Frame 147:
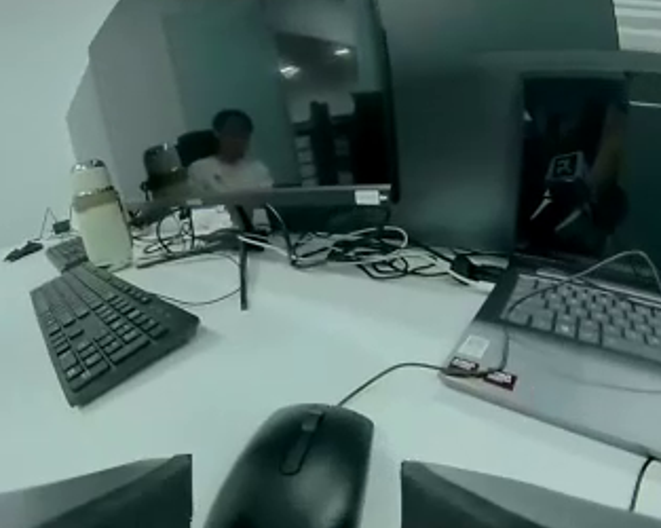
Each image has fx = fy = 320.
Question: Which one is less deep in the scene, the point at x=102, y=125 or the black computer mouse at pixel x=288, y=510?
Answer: The black computer mouse at pixel x=288, y=510

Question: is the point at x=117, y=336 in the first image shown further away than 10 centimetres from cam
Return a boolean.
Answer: True

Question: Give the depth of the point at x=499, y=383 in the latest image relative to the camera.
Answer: Roughly 17.9 centimetres

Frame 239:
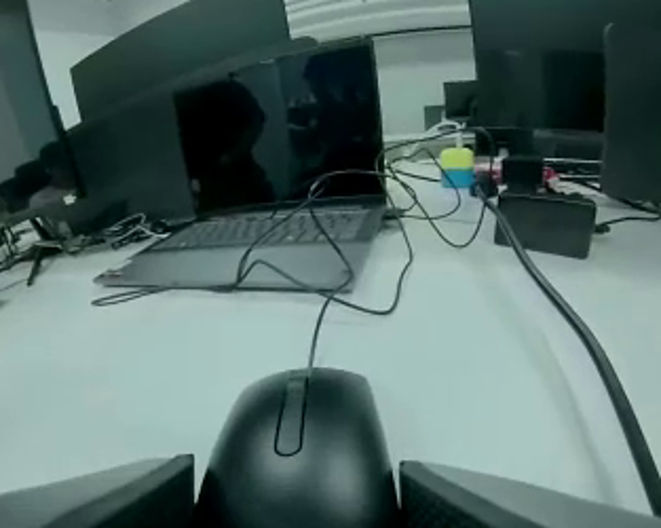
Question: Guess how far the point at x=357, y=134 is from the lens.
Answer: Roughly 39.7 centimetres

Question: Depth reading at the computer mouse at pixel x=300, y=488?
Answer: Roughly 8.5 centimetres

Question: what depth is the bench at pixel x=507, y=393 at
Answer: Roughly 13.8 centimetres

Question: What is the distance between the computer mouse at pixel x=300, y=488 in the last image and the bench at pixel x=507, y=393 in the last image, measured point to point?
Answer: Roughly 11.0 centimetres

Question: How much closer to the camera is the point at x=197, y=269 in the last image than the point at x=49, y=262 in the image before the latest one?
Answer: 37.3 centimetres

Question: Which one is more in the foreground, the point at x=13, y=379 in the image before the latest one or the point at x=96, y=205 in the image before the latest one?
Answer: The point at x=13, y=379 in the image before the latest one

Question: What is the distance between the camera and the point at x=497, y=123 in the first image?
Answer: Roughly 33.8 centimetres

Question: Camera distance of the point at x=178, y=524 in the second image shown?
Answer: Roughly 7.8 centimetres

